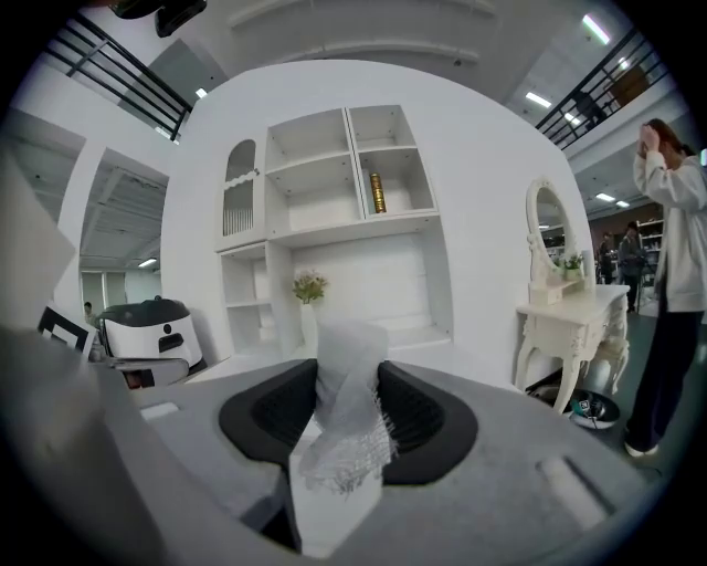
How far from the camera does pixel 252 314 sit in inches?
32.96

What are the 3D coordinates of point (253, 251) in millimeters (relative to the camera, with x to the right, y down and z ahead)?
(-441, -131, 704)

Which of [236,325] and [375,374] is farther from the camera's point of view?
[236,325]

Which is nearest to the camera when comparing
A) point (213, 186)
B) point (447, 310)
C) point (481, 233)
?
point (447, 310)

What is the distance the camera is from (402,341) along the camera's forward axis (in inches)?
25.81

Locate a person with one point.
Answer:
(675,276)

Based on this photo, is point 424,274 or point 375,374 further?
point 424,274

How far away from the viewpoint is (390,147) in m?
0.577

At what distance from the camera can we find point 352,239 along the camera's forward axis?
80.7 cm

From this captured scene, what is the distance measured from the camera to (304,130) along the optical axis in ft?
2.288

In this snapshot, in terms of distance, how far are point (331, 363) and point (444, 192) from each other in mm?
980

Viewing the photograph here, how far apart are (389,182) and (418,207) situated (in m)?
0.224

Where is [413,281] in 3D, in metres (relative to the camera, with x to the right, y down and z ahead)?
(0.321, 0.007, 0.806)

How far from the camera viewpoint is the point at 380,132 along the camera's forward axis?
0.747 m

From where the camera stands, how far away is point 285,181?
2.359ft

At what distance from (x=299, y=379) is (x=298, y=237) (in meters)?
0.643

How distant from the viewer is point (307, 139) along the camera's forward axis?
2.512 ft

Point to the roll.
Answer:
[347,397]

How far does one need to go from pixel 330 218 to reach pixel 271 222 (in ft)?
1.010
